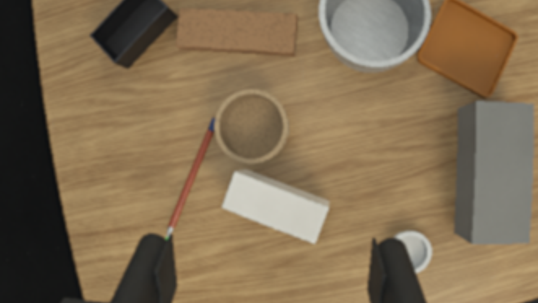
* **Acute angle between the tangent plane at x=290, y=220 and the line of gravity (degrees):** 90°
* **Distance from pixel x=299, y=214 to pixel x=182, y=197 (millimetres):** 125mm
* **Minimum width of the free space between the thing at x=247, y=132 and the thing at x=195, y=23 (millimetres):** 37mm
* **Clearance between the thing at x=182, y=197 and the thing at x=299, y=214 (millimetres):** 41mm
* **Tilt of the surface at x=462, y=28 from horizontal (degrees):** 0°
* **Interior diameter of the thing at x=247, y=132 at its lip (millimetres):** 57mm
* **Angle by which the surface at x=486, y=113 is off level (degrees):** 0°
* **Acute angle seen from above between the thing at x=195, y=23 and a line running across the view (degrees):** 5°
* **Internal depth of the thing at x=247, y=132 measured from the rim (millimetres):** 30mm
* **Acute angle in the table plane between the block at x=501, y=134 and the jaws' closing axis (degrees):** 89°
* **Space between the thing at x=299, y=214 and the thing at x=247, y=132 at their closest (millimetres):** 7mm
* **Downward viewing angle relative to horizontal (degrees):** 83°
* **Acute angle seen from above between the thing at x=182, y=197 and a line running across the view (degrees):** 67°
